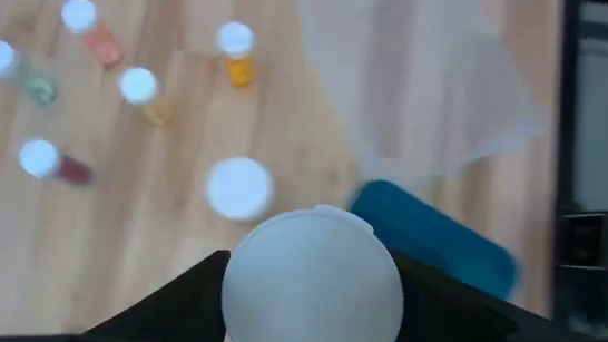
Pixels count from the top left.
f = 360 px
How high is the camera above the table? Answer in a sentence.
The camera is at 31.5 centimetres.

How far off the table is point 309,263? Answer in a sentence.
Its height is 22.6 centimetres.

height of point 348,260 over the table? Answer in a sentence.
It's 22.7 centimetres up.

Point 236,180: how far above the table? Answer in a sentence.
It's 6.8 centimetres up.

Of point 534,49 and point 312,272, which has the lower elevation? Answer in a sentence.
Point 534,49 is lower.

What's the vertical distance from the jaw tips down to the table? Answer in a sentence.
I'd estimate 20.4 centimetres.

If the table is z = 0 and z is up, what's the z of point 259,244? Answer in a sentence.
Its height is 22.5 centimetres.

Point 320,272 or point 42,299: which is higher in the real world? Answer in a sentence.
It's point 320,272.

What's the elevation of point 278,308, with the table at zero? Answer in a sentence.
It's 22.4 centimetres up.

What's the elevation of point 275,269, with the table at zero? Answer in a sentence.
Its height is 22.5 centimetres.

